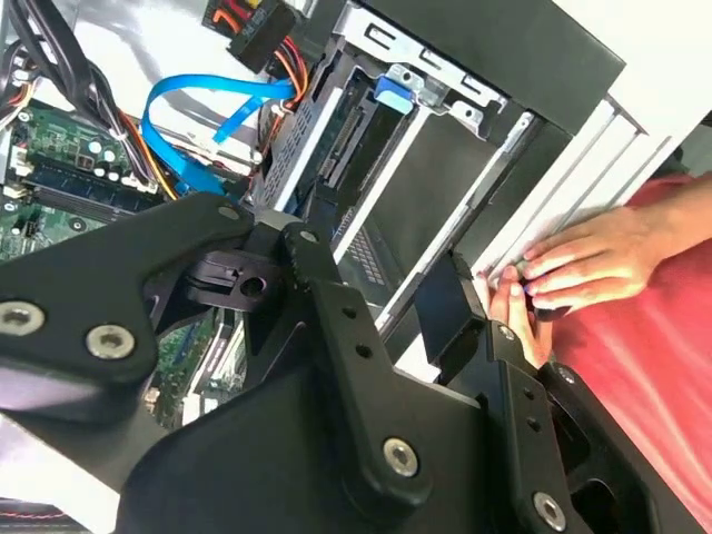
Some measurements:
Looking through the camera, the spot at pixel (589,111) is about 7.8 inches away.
Comparing the spot at pixel (442,309) with the spot at pixel (68,327), the nearer to the camera is the spot at pixel (68,327).
Of the spot at pixel (543,336) and the spot at pixel (251,412), the more remote from the camera is the spot at pixel (543,336).
The camera sees the spot at pixel (513,39) at a depth of 6.8 inches.
The distance separating the spot at pixel (283,142) and the spot at pixel (442,309) is roughly 6.1 inches.
